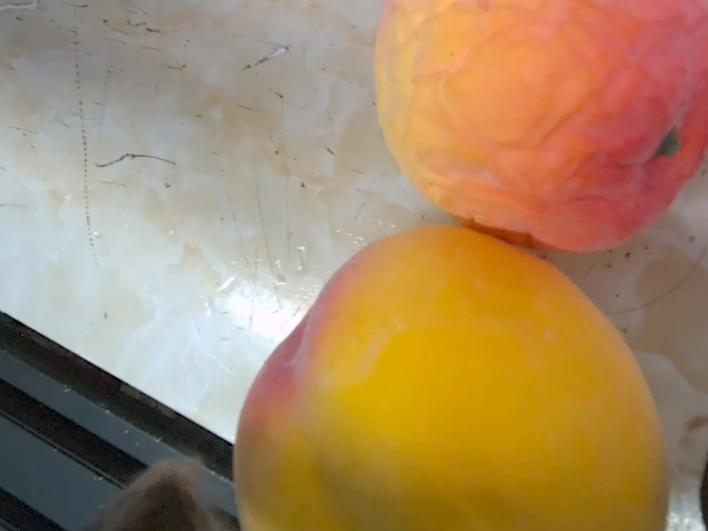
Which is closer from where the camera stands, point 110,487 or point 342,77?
point 342,77

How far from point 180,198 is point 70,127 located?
0.05 m

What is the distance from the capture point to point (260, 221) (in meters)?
0.18

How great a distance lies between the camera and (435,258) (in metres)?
0.10

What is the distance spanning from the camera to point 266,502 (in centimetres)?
10.2

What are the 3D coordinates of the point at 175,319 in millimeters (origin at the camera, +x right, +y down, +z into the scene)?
(-56, 15, 195)

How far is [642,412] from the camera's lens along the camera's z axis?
9.2 cm

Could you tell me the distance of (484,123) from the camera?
92 millimetres

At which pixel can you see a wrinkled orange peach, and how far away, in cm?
(554, 71), 8.3 cm

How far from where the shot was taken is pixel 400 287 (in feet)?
0.32

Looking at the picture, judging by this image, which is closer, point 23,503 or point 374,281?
point 374,281

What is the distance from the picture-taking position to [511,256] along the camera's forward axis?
10.1 centimetres

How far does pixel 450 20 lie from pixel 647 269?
0.09 m

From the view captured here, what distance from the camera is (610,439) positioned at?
8.7 centimetres

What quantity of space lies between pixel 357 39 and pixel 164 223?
8.7 centimetres

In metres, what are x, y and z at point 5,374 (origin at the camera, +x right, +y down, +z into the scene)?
(-0.118, 0.033, 0.221)

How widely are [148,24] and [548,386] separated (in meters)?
0.18

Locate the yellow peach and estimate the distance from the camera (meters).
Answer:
(445,382), 0.087 meters

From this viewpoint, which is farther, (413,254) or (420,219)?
(420,219)
